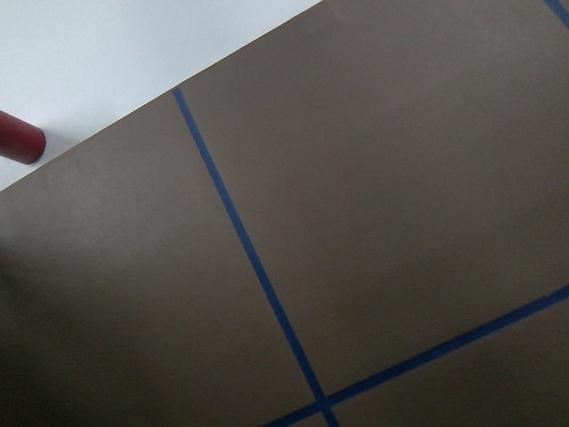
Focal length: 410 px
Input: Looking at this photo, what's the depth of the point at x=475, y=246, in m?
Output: Looks like 0.396 m.
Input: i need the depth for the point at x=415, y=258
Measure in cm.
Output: Estimated at 40.6 cm.
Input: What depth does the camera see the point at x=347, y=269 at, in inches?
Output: About 16.5 in.
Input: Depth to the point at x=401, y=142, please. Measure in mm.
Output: The depth is 429 mm.
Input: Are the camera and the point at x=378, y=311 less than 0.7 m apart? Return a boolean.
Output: True
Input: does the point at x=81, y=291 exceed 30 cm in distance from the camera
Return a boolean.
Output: True
